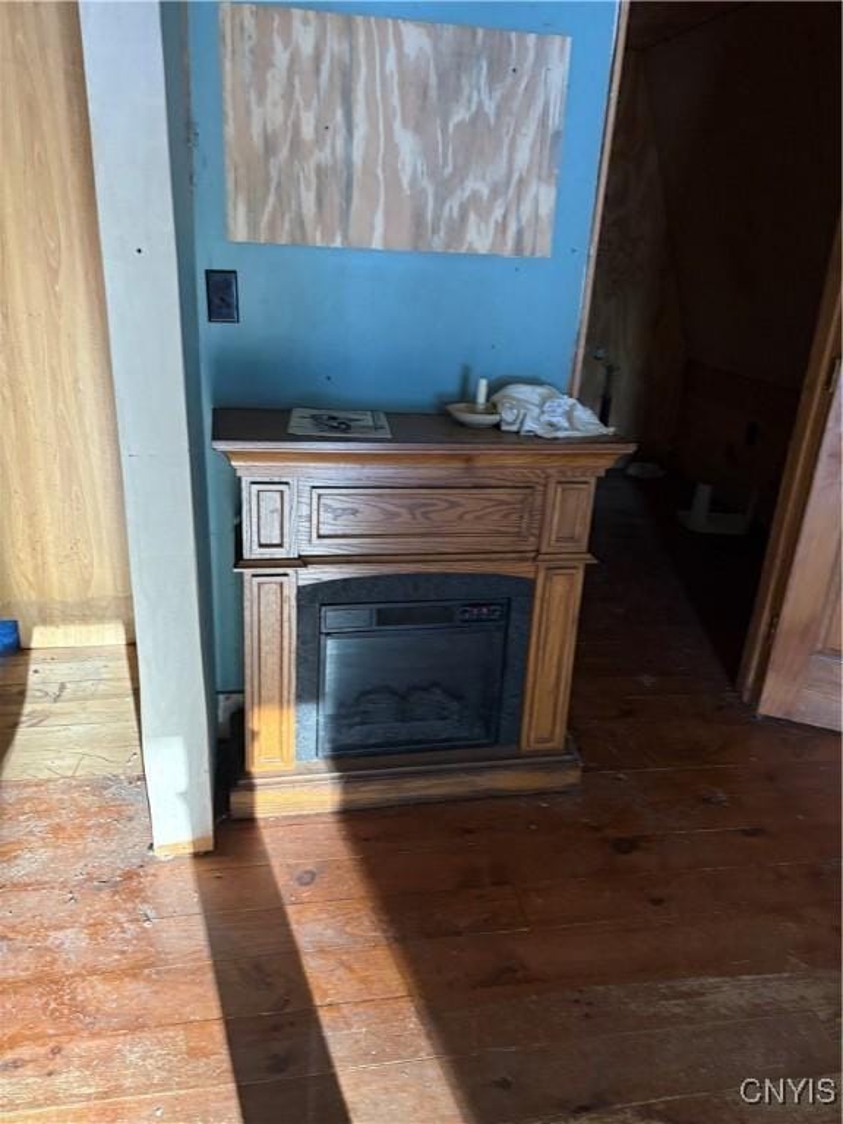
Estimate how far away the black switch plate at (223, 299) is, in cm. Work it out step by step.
Edges: (220, 269), (222, 324)
Real size ≈ 12.8 cm
Size in pixels = √((222 − 220)² + (324 − 269)²) = 55 px
Focal length ≈ 810 px
Depth = focal length × real size / size in pixels = 810 × 12.8 / 55 = 188.5 cm
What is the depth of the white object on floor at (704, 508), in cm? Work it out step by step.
Edges: (690, 500), (748, 530)
Real size ≈ 33.9 cm
Size in pixels = √((748 − 690)² + (530 − 500)²) = 65 px
Depth = focal length × real size / size in pixels = 810 × 33.9 / 65 = 422.4 cm
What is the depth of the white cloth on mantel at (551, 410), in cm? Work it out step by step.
Edges: (495, 410), (611, 428)
Real size ≈ 27.5 cm
Size in pixels = √((611 − 495)² + (428 − 410)²) = 117 px
Depth = focal length × real size / size in pixels = 810 × 27.5 / 117 = 190.4 cm
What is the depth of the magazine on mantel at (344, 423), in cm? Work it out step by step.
Edges: (288, 422), (389, 426)
Real size ≈ 23.0 cm
Size in pixels = √((389 − 288)² + (426 − 422)²) = 101 px
Depth = focal length × real size / size in pixels = 810 × 23.0 / 101 = 184.5 cm
